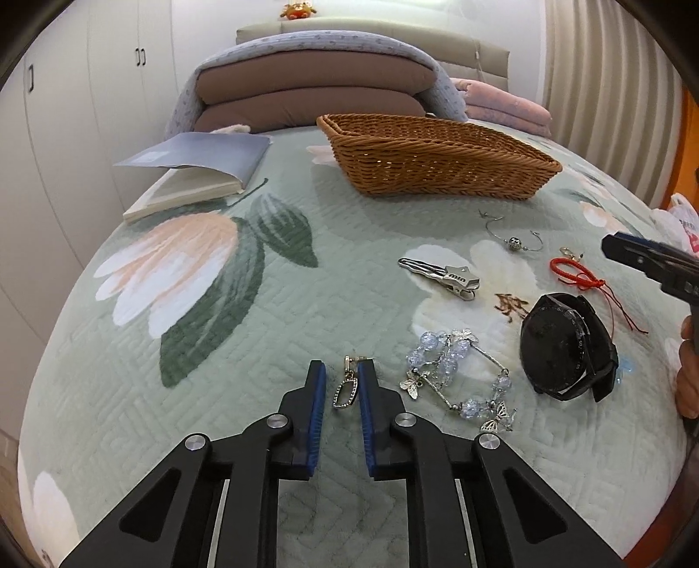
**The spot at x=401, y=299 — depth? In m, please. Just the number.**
0.156

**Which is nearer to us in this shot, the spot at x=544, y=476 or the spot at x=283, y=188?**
spot at x=544, y=476

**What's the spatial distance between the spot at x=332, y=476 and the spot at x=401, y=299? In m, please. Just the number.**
0.103

